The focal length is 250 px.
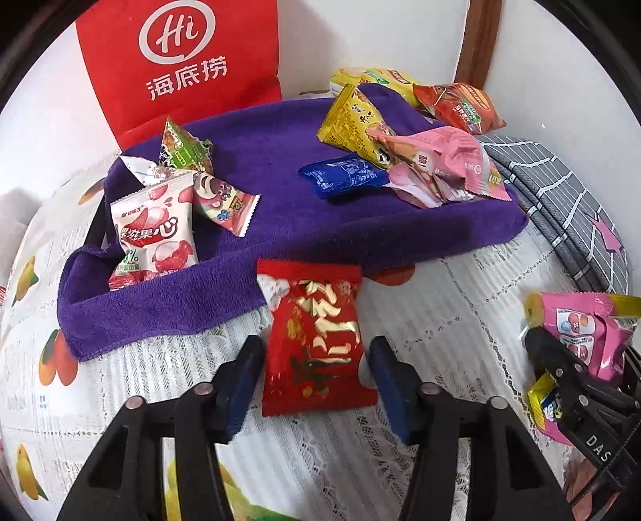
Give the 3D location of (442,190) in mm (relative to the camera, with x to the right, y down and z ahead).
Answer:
(84, -59, 141)

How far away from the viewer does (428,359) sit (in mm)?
120

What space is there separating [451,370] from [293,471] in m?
0.098

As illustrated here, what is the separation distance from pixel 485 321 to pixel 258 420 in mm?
146

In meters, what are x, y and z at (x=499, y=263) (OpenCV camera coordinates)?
(0.144, -0.013, 0.155)

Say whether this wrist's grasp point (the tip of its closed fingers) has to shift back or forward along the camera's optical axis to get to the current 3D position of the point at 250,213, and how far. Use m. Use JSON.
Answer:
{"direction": "forward", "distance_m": 0.034}

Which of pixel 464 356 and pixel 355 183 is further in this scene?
pixel 355 183

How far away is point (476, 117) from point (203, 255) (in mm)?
396

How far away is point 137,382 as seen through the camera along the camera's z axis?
0.108 m

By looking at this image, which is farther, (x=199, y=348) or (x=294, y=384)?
(x=199, y=348)

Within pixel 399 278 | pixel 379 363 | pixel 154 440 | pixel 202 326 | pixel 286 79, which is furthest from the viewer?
pixel 286 79

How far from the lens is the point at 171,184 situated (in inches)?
5.36

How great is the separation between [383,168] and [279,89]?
19.0 centimetres

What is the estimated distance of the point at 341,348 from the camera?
3.95 inches

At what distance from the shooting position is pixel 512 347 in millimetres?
119

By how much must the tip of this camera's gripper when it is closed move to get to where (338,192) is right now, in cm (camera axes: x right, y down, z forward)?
(1.5, -9.1, 2.3)

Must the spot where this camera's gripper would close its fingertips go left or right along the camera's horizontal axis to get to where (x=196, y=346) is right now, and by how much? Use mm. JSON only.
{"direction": "left", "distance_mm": 66}

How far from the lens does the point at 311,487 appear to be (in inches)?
3.38

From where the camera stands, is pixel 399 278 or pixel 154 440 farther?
pixel 399 278

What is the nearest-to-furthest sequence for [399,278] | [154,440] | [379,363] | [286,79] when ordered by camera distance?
[154,440], [379,363], [399,278], [286,79]

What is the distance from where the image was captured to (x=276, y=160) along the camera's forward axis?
0.203 metres

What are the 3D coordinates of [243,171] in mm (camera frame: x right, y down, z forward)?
(-64, -94, 194)

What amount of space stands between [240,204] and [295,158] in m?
0.078

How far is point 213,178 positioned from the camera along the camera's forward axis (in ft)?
0.495

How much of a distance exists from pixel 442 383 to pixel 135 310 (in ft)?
0.546

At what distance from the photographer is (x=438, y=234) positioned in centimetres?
13.5

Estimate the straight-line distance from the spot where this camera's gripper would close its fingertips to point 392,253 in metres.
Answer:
0.065
